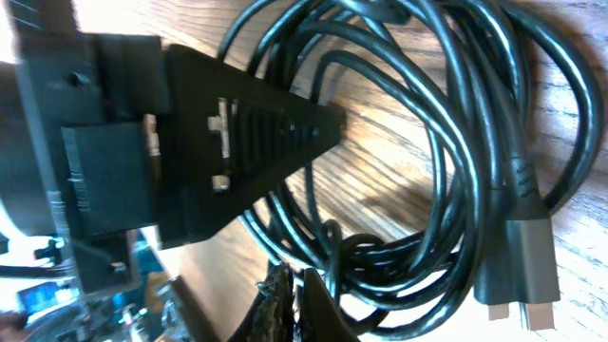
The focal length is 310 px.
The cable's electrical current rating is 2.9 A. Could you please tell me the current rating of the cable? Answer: 2.9 A
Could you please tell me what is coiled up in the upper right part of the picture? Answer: A black cable
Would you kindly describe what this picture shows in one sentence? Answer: A coiled black cable with metal-tipped connectors lies on a wooden surface, with black gripper parts reaching in from the left and bottom and a blurry, colourful background at the lower left.
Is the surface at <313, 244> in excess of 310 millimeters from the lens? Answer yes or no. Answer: no
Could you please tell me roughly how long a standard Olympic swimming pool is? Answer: 50 metres
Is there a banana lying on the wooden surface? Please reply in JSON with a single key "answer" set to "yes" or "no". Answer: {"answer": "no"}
